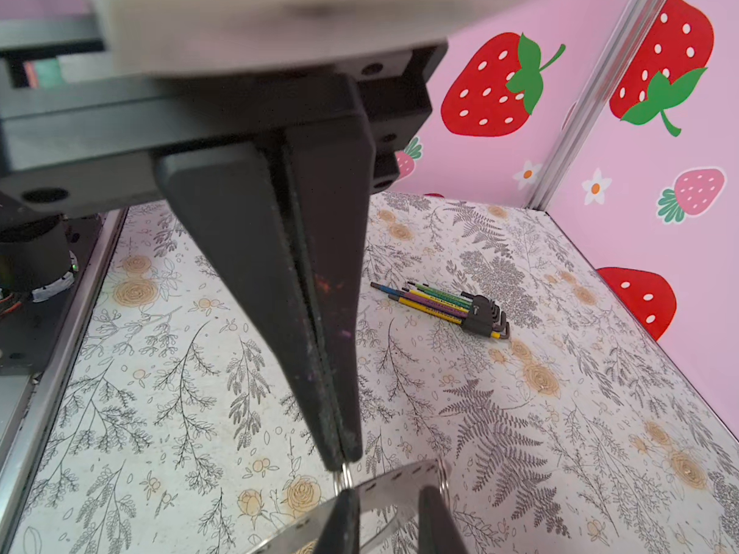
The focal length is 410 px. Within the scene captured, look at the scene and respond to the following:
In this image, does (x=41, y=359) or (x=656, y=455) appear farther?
(x=656, y=455)

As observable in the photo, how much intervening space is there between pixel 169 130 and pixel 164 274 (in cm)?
41.3

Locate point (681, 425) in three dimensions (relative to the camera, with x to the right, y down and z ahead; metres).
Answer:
(0.377, 0.167, 0.475)

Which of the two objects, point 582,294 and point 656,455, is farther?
point 582,294

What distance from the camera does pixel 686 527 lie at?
380 mm

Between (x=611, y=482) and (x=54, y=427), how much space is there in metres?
0.489

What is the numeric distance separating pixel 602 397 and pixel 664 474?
0.092m

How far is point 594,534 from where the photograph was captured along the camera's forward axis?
1.161ft

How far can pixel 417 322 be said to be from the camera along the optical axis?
495 mm

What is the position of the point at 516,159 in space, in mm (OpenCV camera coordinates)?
(294, -218, 803)

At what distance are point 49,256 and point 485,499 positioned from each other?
16.91 inches

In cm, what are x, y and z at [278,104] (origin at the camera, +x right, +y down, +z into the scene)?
(-1.9, -3.4, 8.7)

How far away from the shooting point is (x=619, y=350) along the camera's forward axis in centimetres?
55.3

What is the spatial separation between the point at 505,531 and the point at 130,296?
40.5cm

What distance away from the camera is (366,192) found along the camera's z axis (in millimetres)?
96

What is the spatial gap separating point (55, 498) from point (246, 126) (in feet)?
1.053

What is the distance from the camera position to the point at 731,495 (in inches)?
16.51

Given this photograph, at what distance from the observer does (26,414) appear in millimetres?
326

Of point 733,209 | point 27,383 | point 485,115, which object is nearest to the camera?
point 27,383

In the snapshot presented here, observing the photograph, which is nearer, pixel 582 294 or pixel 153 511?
pixel 153 511

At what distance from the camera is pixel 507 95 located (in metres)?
0.717

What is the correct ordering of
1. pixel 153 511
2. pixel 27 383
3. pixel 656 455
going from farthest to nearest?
pixel 656 455 > pixel 27 383 > pixel 153 511

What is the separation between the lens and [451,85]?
68.6 centimetres
